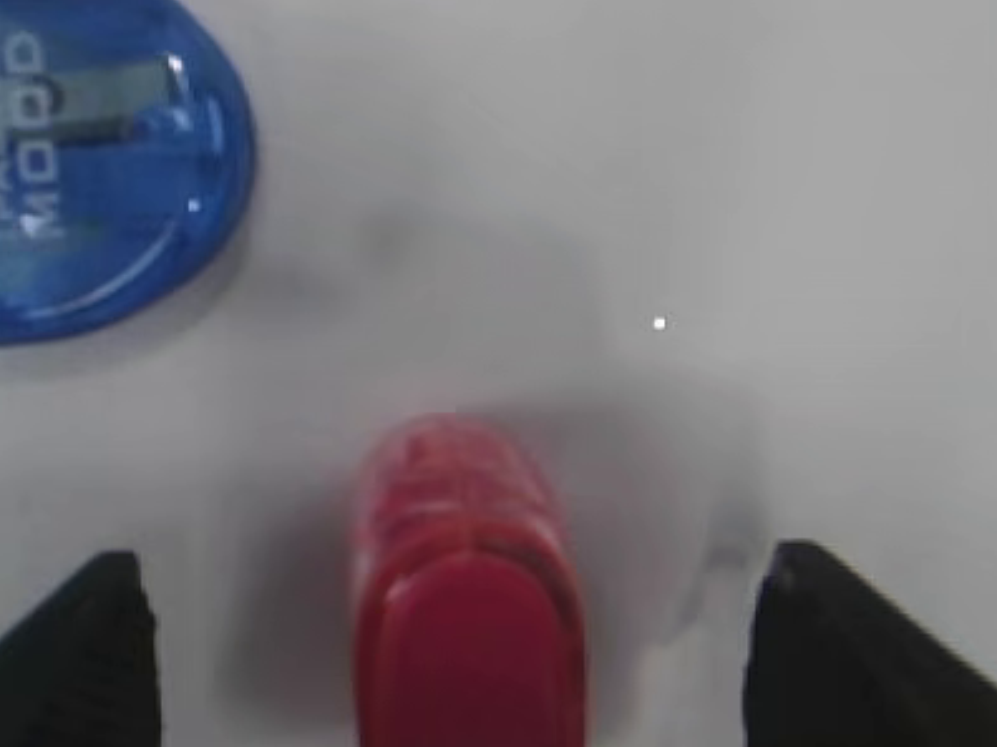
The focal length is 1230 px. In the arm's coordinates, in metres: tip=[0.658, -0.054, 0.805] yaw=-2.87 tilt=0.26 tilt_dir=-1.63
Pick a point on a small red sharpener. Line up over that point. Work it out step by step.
Small red sharpener: at (461, 677)
Going straight down, the gripper lands at: (449, 584)
Offset right in the picture ≈ -0.001 m
Offset up in the picture ≈ 0.001 m
Picture right, in the arm's axes = (cos(yaw), sin(yaw)) = (cos(-2.87), sin(-2.87)) = (-0.963, -0.268)
Picture up, in the arm's axes = (-sin(yaw), cos(yaw)) = (0.268, -0.963)
Move = offset right × picture right + offset up × picture up = -0.001 × (-0.963, -0.268) + 0.001 × (0.268, -0.963) = (0.001, -0.001) m
New position = tip + move = (0.658, -0.054) + (0.001, -0.001) = (0.659, -0.055) m
Distance to move = √(0.001² + (-0.001)²) = 0.001 m
Lined up before the move (within 0.02 m)? 0.001 < 0.02, so yes
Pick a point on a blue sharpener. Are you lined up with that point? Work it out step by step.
Blue sharpener: at (16, 147)
Going straight down, the gripper lands at: (449, 584)
Offset right in the picture ≈ -0.038 m
Offset up in the picture ≈ 0.042 m
Picture right, in the arm's axes = (cos(yaw), sin(yaw)) = (cos(-2.87), sin(-2.87)) = (-0.963, -0.268)
Picture up, in the arm's axes = (-sin(yaw), cos(yaw)) = (0.268, -0.963)
Move = offset right × picture right + offset up × picture up = -0.038 × (-0.963, -0.268) + 0.042 × (0.268, -0.963) = (0.048, -0.030) m
New position = tip + move = (0.658, -0.054) + (0.048, -0.030) = (0.706, -0.084) m
Distance to move = √(0.048² + (-0.030)²) = 0.057 m
Lined up (within 0.02 m)? 0.057 ≥ 0.02, so no
